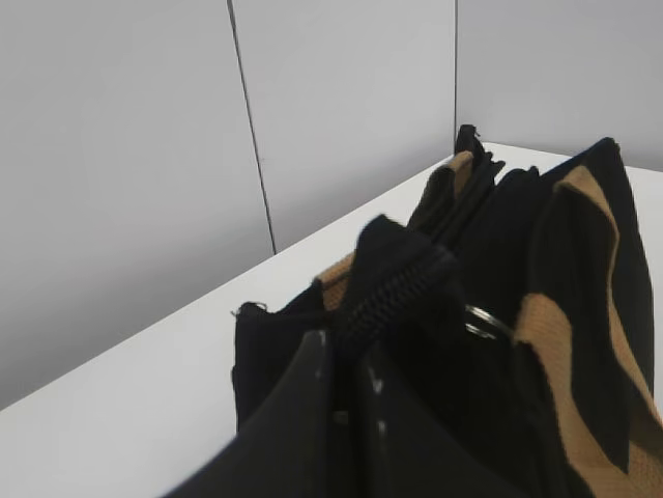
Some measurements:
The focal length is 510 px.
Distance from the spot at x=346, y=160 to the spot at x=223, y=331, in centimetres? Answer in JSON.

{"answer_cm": 41.0}

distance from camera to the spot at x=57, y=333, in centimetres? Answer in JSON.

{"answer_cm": 54.1}

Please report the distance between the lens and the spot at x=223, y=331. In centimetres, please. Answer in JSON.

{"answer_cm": 47.5}

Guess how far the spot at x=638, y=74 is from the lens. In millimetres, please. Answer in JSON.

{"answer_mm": 735}

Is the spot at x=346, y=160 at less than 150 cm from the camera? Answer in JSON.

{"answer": true}

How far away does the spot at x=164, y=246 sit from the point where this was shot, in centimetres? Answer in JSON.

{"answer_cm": 61.0}

